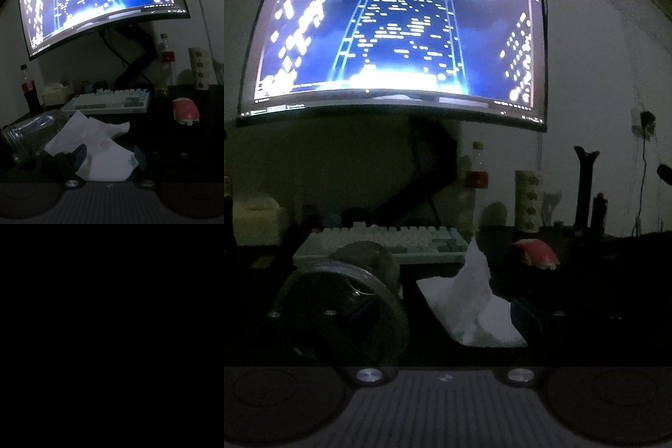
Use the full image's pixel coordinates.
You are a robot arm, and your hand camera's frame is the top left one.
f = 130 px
Question: Which one is more distant from the lens: the curved monitor located at (93, 20) or the crumpled white tissue located at (96, 146)? Return JSON.
Answer: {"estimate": "curved monitor"}

Question: Need depth of the dark desk located at (197, 146) from the camera. (Unit: millimetres) Return JSON.
Answer: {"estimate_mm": 172}

Question: Does pixel (105, 112) lie farther from the camera than the beige box located at (55, 96)? Return JSON.
Answer: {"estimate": false}

Question: farther from camera: pixel (85, 41) or pixel (10, 93)? Return JSON.
Answer: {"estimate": "pixel (10, 93)"}

